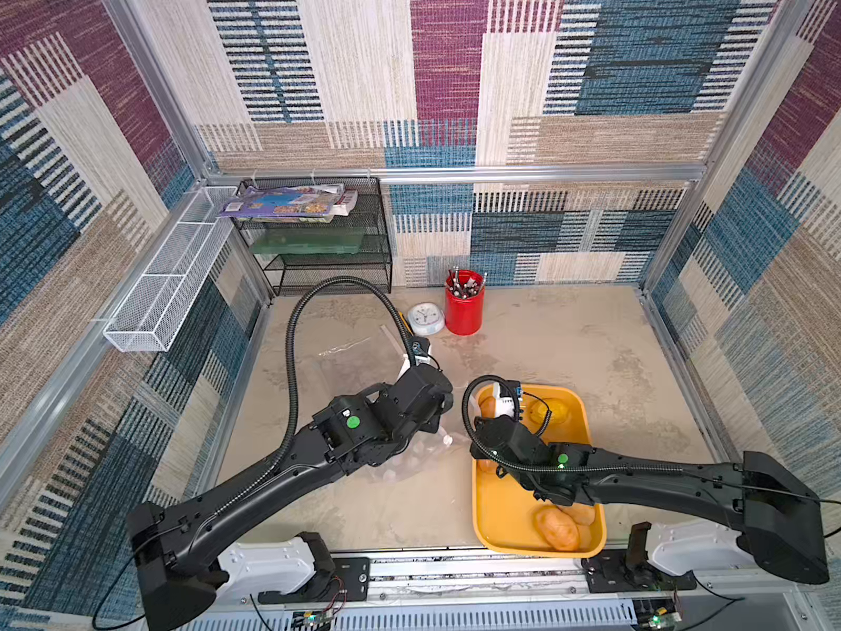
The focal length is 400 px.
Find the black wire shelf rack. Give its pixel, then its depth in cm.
(315, 236), 105.8 cm
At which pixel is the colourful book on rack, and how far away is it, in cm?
(305, 202), 83.3 cm
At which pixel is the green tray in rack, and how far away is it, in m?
(287, 240), 1.001 m
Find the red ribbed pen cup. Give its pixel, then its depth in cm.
(463, 310), 110.5 cm
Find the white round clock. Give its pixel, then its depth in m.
(423, 319), 1.116 m
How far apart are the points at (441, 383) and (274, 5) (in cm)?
72.9
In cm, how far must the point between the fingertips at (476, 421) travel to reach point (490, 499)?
17.3
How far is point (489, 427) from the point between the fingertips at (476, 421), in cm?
19.1
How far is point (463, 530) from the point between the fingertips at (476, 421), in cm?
21.8
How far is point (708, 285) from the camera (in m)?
0.994
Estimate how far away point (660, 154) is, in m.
0.945
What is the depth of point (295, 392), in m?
0.485
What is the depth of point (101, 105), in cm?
67.2
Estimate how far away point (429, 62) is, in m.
0.780
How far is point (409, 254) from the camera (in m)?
1.167
